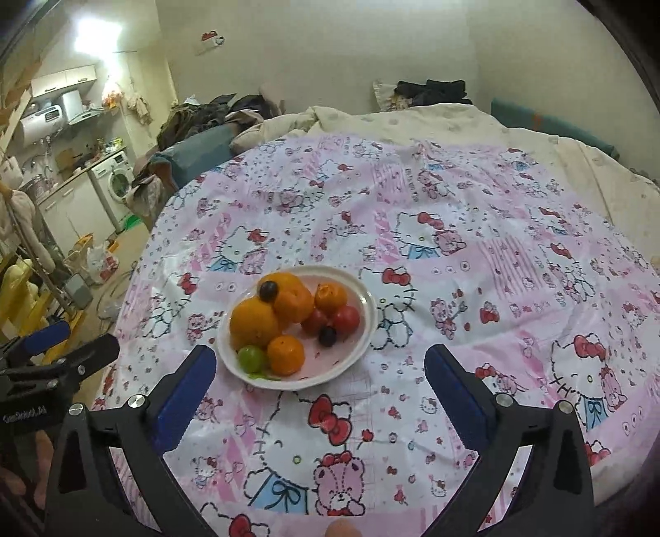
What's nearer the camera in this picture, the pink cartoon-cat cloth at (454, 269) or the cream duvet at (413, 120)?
Closer: the pink cartoon-cat cloth
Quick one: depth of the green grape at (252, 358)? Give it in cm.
Its depth is about 25.1 cm.
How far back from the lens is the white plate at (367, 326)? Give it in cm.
27.6 cm or so.
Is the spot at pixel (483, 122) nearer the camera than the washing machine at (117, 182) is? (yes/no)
Yes
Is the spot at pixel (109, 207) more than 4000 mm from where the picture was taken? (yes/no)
No
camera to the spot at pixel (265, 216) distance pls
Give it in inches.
20.4 in.
